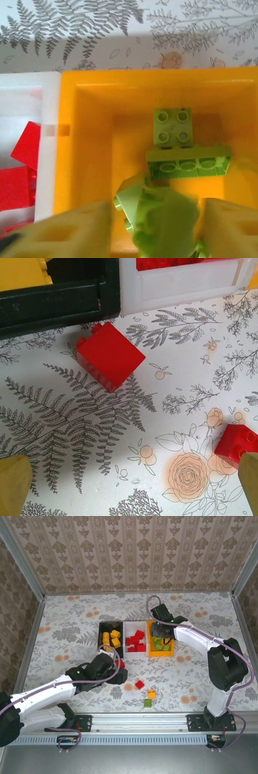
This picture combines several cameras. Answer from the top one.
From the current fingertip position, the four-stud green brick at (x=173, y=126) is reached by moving 1 cm right, 0 cm up and 8 cm forward.
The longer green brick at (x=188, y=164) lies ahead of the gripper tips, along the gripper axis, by 7 cm.
